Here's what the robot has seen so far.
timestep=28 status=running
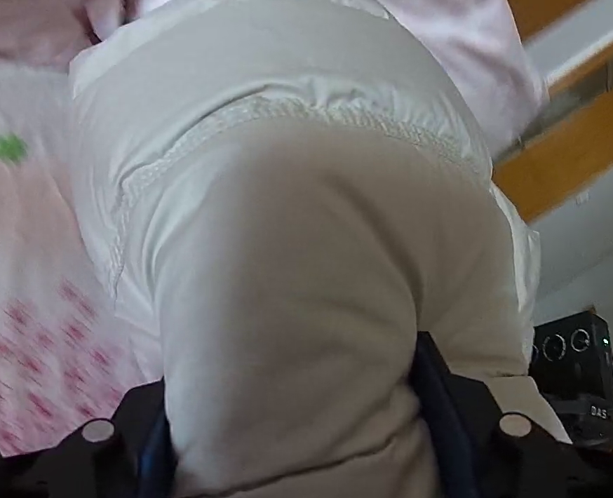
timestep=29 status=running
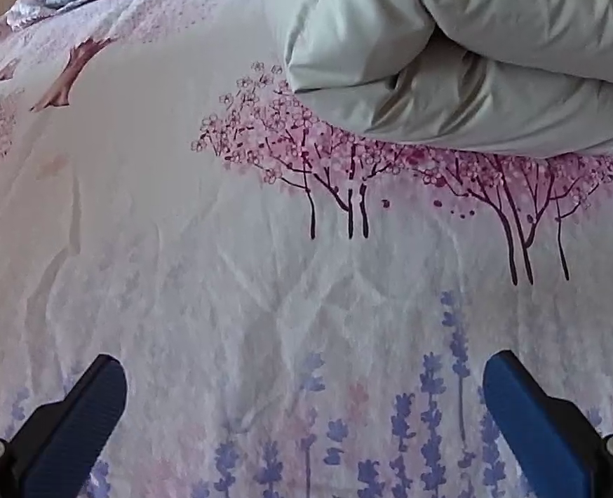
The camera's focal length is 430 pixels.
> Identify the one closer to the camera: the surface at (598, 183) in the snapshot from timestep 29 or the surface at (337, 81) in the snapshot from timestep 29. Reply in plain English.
Of the surface at (337, 81) in the snapshot from timestep 29 and the surface at (598, 183) in the snapshot from timestep 29, the one nearer the lens is the surface at (337, 81) in the snapshot from timestep 29.
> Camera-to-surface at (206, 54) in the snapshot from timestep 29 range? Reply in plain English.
The surface at (206, 54) in the snapshot from timestep 29 appears at a camera distance of 28.6 cm.
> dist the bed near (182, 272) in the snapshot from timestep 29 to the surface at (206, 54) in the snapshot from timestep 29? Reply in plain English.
The 3D distance between the bed near (182, 272) in the snapshot from timestep 29 and the surface at (206, 54) in the snapshot from timestep 29 comes to 18.5 cm.
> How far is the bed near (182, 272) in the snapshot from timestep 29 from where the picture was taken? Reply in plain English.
The distance between the lens and the bed near (182, 272) in the snapshot from timestep 29 is 18.4 cm.
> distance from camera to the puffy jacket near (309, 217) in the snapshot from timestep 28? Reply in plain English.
The puffy jacket near (309, 217) in the snapshot from timestep 28 lies at roughly 9.4 cm from the camera.
